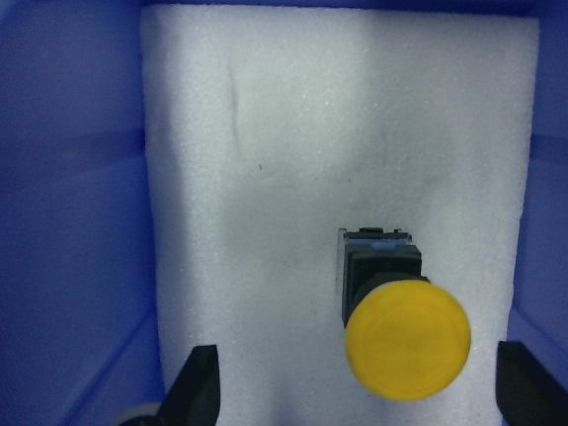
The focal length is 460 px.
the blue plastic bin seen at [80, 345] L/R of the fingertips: left
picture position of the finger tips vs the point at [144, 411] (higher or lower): higher
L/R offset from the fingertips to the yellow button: right: 0.014 meters
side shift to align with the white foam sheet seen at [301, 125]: left: 0.020 meters
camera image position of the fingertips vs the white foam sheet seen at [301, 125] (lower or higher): lower
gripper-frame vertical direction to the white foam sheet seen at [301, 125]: up
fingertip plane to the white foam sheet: 0.050 meters
